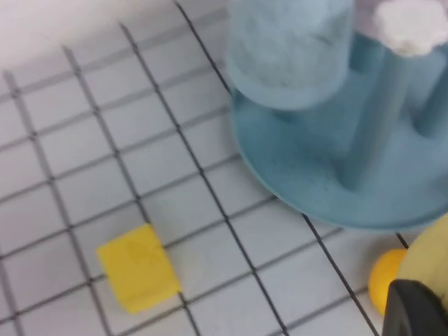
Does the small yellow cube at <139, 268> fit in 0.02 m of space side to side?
no
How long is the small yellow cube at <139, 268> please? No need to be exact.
0.05 m
